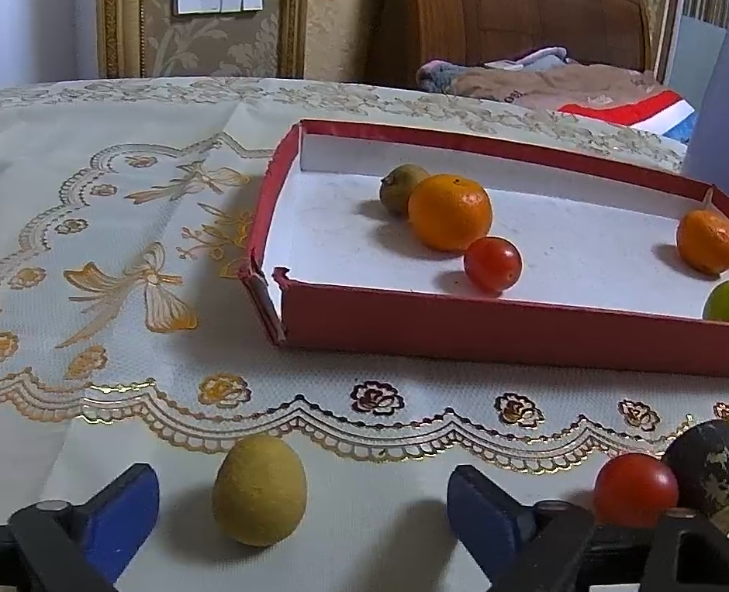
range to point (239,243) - 284 mm
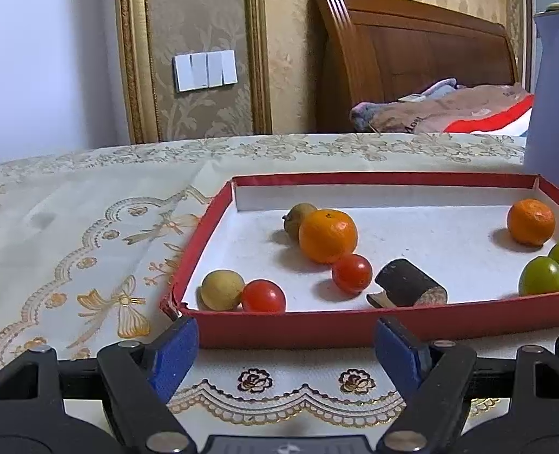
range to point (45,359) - 83 mm
